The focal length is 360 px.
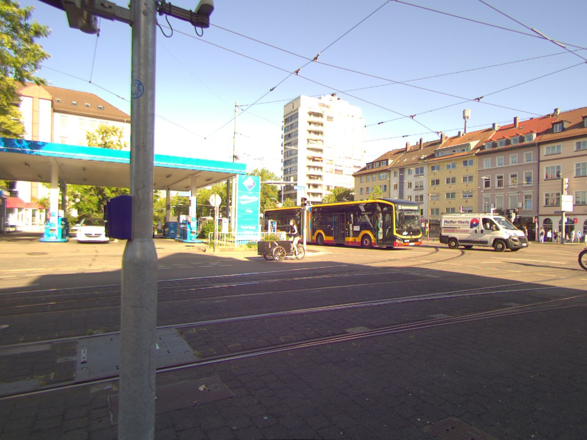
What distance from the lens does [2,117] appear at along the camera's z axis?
1745 inches

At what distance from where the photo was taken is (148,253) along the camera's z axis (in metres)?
15.6

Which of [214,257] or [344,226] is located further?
[344,226]

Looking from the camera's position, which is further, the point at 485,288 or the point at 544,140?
the point at 544,140

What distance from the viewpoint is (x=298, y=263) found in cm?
1238

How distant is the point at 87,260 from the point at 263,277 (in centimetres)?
792

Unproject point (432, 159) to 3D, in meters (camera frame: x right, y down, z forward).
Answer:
(27.46, -11.45, 70.94)

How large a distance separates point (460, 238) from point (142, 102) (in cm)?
2451

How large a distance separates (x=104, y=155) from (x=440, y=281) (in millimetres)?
18782

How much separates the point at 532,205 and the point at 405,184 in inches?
1026

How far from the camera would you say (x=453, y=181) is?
220ft

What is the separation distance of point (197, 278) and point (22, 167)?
23.6 metres

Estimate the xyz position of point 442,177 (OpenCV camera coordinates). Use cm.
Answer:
(2855, -780, 6903)

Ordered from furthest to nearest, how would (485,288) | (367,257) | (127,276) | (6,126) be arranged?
(6,126) > (367,257) > (127,276) > (485,288)

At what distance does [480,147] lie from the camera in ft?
204

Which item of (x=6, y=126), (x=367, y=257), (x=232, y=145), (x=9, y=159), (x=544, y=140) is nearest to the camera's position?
(x=367, y=257)

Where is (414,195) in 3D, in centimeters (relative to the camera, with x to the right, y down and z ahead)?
(2562, -486, 7617)

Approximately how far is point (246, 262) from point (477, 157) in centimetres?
6161

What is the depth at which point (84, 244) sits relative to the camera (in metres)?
18.6

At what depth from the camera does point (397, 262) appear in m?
12.8

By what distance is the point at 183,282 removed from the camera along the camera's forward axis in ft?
26.6

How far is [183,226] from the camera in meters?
26.2

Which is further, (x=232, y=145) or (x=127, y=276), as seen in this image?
(x=232, y=145)
